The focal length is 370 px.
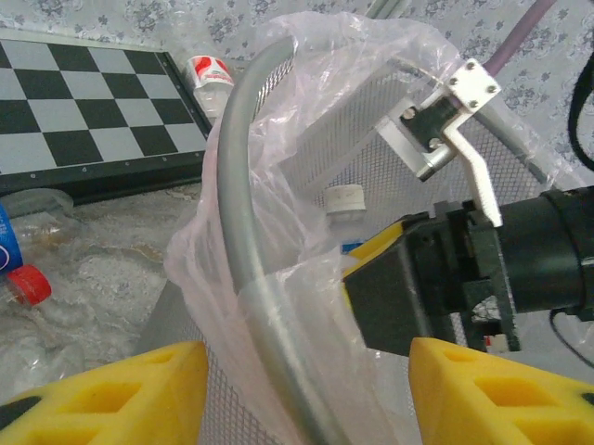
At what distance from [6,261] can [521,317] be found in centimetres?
36.3

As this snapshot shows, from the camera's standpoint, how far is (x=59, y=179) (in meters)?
0.316

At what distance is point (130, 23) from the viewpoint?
0.505 m

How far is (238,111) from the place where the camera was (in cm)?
11.9

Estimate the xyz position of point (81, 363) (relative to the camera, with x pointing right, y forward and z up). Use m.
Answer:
(-0.177, 0.289, -0.113)

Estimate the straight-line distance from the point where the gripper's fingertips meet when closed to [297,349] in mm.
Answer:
9

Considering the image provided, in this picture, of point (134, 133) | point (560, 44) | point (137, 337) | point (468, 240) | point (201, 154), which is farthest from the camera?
point (560, 44)

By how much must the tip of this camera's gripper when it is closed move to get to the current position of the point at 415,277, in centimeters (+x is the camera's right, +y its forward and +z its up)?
(5.2, 7.6, 1.0)

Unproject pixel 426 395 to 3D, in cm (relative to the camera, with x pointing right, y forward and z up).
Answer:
(2.8, 8.1, -3.9)

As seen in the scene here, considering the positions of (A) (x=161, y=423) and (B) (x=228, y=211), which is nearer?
(A) (x=161, y=423)

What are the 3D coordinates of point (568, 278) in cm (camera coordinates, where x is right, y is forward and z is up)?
(11.9, 16.1, -2.5)

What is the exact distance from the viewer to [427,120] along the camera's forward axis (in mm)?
172

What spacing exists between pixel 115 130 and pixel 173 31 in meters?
0.262

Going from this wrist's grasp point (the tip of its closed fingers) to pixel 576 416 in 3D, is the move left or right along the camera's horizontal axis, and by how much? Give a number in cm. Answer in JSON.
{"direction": "right", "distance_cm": 4.2}

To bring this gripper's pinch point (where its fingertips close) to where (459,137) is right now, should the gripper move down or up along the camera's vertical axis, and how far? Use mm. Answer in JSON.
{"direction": "up", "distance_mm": 75}

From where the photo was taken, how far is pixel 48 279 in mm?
308

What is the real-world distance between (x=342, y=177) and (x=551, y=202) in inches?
5.43

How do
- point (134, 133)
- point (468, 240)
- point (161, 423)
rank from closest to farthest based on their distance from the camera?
point (161, 423) → point (468, 240) → point (134, 133)

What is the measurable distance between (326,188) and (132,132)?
235mm

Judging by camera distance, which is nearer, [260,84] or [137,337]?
[260,84]

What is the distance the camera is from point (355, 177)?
275mm

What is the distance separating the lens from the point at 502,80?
1.984ft

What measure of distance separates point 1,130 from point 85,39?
251mm

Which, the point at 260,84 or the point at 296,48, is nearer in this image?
the point at 260,84

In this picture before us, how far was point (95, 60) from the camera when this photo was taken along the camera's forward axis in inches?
15.97

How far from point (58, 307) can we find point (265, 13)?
53.8 cm

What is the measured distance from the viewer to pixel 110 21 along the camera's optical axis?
0.490 meters
